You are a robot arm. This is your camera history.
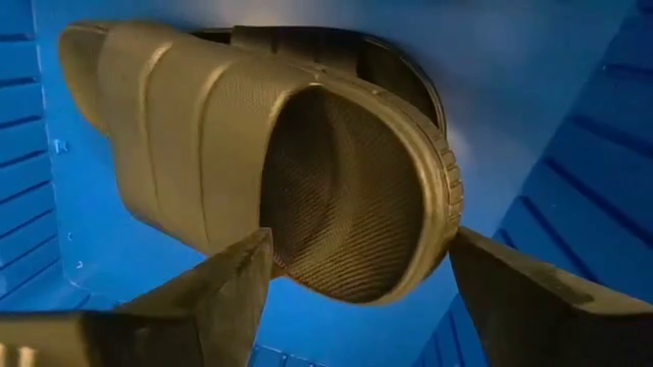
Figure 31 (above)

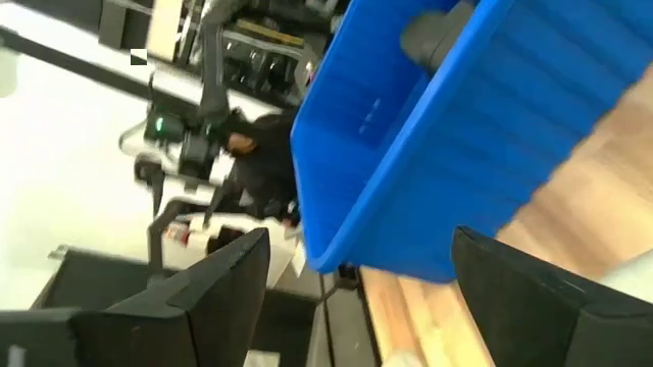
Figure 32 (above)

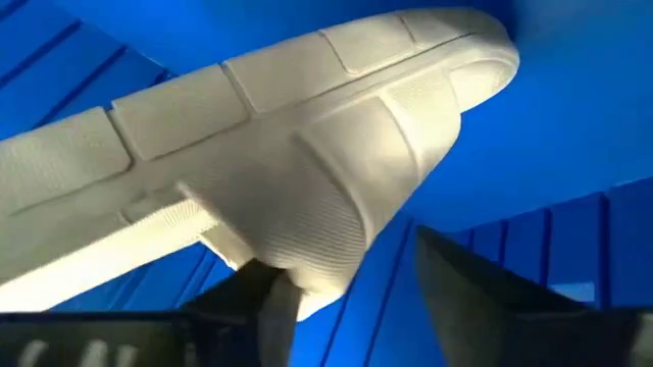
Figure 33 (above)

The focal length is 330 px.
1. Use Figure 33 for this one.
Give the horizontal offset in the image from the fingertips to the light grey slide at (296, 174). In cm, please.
Looks like 2.0 centimetres to the left.
